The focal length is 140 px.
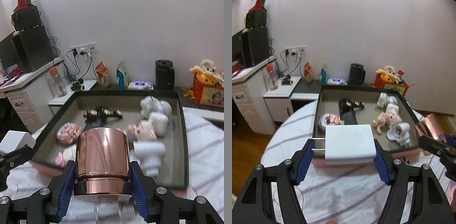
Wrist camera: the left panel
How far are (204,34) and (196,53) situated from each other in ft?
0.547

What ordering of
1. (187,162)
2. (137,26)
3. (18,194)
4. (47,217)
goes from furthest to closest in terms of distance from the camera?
1. (137,26)
2. (18,194)
3. (187,162)
4. (47,217)

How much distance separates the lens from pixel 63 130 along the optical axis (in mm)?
310

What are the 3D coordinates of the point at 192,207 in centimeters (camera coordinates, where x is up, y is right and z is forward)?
(-5.3, 4.8, 5.8)

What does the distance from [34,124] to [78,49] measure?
75.4 cm

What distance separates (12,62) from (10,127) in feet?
2.723

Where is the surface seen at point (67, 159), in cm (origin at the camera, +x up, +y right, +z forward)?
(-8.3, -7.9, 23.4)

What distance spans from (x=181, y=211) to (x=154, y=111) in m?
0.250

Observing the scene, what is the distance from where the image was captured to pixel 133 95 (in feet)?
1.143

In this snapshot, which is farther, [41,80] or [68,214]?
[41,80]

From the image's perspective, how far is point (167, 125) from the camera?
0.270m

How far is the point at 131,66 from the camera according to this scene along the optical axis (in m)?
1.099

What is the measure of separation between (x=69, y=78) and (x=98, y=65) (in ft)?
1.235

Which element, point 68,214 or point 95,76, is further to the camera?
point 95,76

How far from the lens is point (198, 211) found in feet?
0.166

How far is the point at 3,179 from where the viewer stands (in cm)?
8.4

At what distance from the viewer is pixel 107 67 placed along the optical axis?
46.25 inches

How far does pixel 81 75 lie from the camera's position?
1.286 m

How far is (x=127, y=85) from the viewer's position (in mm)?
1105

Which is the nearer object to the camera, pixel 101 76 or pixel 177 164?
pixel 177 164

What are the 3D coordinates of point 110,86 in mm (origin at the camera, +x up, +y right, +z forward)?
(217, -7, 1201)

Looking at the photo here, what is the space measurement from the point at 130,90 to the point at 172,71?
65.7 cm

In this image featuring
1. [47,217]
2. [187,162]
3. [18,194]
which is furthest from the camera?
[18,194]
